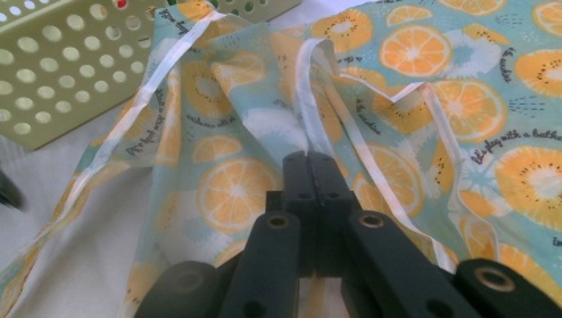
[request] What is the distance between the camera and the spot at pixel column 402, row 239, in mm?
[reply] I'd say 65 mm.
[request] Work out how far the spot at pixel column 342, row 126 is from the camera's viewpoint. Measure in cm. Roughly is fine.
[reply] Roughly 17 cm.
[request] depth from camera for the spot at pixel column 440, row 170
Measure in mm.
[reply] Approximately 155 mm.
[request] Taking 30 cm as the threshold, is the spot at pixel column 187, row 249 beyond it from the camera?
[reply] No.
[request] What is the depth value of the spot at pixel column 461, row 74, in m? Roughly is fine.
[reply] Maybe 0.19 m.
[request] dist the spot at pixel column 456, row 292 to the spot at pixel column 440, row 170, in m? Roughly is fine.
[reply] My estimate is 0.12 m.
